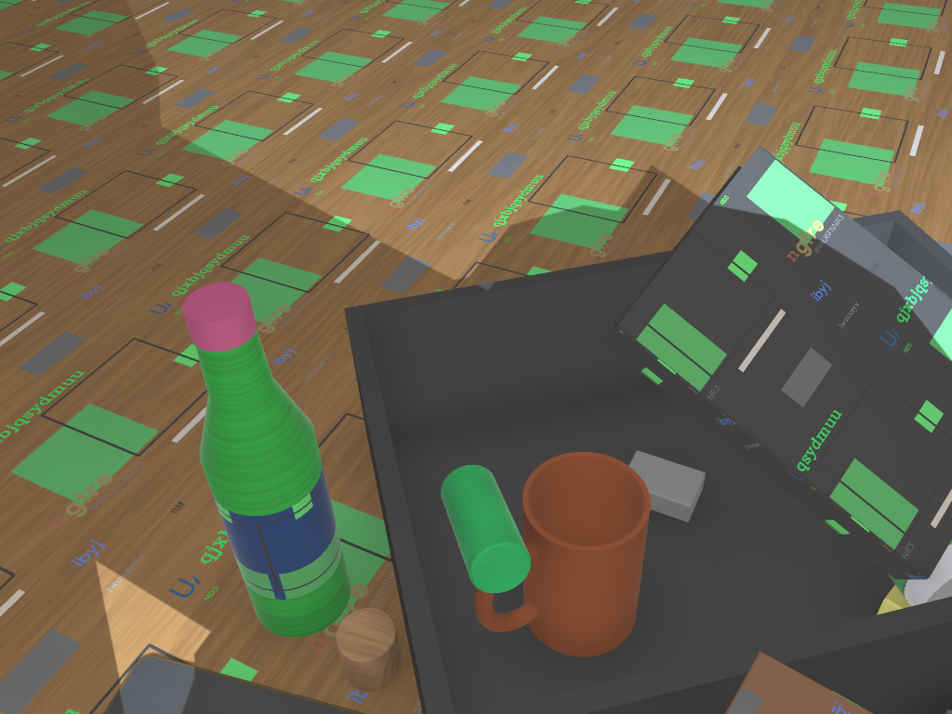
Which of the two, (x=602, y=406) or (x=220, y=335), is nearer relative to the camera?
(x=220, y=335)

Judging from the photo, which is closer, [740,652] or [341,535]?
[740,652]

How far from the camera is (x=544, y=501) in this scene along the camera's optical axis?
0.510m

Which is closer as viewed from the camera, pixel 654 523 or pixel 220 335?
pixel 220 335

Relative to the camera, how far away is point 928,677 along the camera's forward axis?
0.425 metres

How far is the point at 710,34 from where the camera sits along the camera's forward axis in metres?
1.190

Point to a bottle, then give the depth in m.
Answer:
(265, 471), 0.443 m

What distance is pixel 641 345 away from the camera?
1.487 feet

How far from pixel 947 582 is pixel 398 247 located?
547 millimetres

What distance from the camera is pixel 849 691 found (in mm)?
414

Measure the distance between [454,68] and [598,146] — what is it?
0.899ft

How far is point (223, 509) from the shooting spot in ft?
1.526

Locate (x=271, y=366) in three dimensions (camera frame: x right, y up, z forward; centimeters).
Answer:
(-16.6, -0.8, 72.2)

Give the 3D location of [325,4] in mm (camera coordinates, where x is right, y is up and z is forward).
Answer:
(-225, 530, 1339)

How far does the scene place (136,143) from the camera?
3.363ft

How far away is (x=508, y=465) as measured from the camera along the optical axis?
2.057 ft

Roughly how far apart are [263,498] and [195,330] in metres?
0.100

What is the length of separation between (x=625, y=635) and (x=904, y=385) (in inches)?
8.17

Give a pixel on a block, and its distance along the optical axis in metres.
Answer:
[669,484], 0.585 metres
